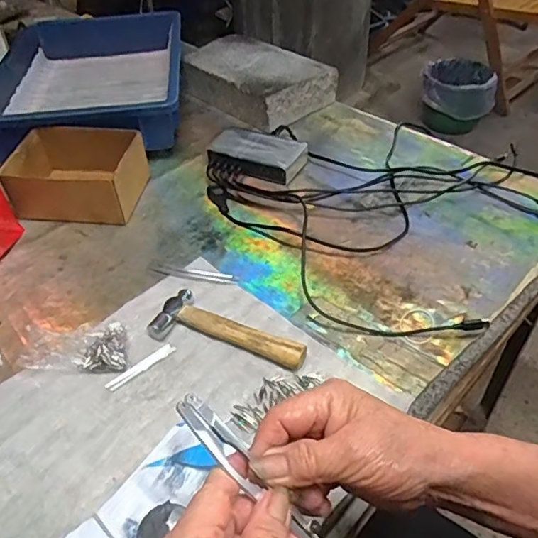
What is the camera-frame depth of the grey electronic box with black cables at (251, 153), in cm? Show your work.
Edges: (209, 144), (304, 166)
Actual size across the line of sight ≈ 13.6 cm
Apparent size = √((304 − 209)² + (166 − 144)²) = 98 px
Focal length ≈ 530 px
Distance = focal length × actual size / apparent size = 530 × 13.6 / 98 = 73.6 cm
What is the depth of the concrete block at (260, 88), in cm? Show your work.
Edges: (182, 49), (335, 99)
Actual size across the line of sight ≈ 26.9 cm
Apparent size = √((335 − 182)² + (99 − 49)²) = 161 px
Distance = focal length × actual size / apparent size = 530 × 26.9 / 161 = 88.6 cm
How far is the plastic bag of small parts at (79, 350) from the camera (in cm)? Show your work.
Edges: (19, 358), (127, 358)
Actual size across the line of sight ≈ 10.6 cm
Apparent size = 127 − 19 = 108 px
Distance = focal length × actual size / apparent size = 530 × 10.6 / 108 = 52.0 cm
